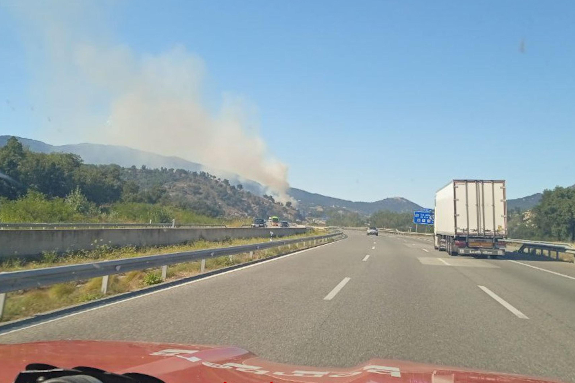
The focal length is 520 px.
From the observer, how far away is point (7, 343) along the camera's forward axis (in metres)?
6.17

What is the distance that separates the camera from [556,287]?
1457 centimetres

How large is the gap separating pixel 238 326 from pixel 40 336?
106 inches

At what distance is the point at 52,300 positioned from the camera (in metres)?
9.93

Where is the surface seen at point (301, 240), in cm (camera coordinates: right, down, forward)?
(86, 299, 3190)

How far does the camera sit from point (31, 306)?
907cm

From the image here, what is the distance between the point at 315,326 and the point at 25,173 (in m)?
51.7

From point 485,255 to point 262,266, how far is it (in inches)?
646

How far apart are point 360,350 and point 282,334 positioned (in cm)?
121

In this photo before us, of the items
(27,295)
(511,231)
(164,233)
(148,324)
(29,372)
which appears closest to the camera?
(29,372)

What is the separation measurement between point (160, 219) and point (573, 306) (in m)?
47.2

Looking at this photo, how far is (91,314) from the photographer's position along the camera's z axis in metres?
8.44

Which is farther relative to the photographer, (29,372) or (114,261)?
(114,261)

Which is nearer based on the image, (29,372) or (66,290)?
(29,372)

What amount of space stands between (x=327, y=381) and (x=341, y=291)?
28.3ft

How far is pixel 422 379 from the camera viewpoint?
355 centimetres

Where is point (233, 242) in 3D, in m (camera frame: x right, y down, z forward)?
(-3.10, 2.96, 29.98)

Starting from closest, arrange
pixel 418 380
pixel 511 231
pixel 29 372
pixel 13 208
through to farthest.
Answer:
pixel 29 372 → pixel 418 380 → pixel 13 208 → pixel 511 231

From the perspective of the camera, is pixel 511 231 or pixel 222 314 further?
pixel 511 231

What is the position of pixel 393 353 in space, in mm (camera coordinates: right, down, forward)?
(1270, 1954, 6411)

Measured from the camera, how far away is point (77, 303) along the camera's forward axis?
9.43m

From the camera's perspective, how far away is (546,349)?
6936mm

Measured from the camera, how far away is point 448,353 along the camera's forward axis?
645 cm
